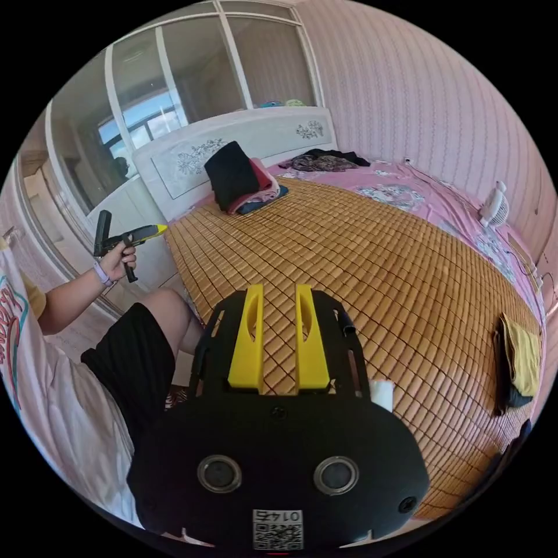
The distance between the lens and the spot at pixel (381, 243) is 40.0 cm.
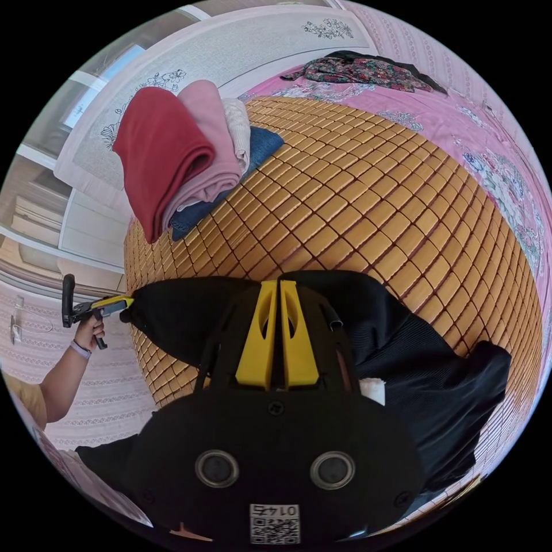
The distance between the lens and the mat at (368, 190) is 15.5 cm.
